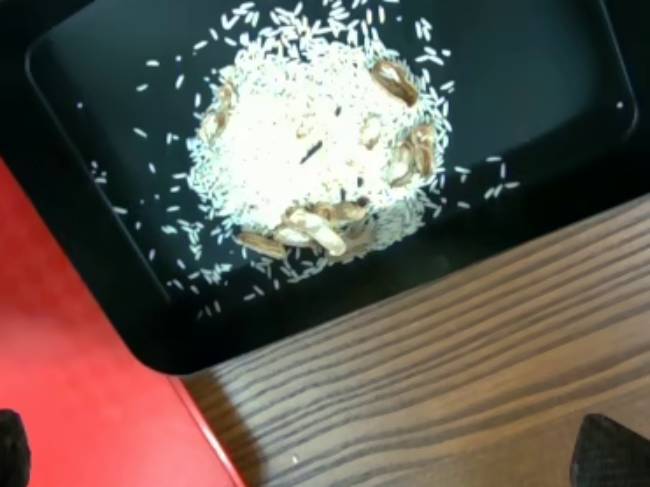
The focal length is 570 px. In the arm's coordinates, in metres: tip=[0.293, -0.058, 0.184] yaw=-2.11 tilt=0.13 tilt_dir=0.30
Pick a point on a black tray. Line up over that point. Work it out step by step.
Black tray: pixel (579, 98)
Going straight down, the gripper lands at: (340, 175)
Offset right in the image ≈ 0.105 m
Offset up in the image ≈ 0.037 m
Image right, in the arm's axes = (cos(yaw), sin(yaw)) = (cos(-2.11), sin(-2.11)) = (-0.513, -0.858)
Image up, in the arm's axes = (-sin(yaw), cos(yaw)) = (0.858, -0.513)
Move = offset right × image right + offset up × image up = 0.105 × (-0.513, -0.858) + 0.037 × (0.858, -0.513) = (-0.022, -0.109) m
Goal = tip + move = (0.293, -0.058) + (-0.022, -0.109) = (0.271, -0.167) m
Length of the move = √((-0.022)² + (-0.109)²) = 0.111 m
Lined up to begin with (within 0.02 m)? 0.111 ≥ 0.02, so no
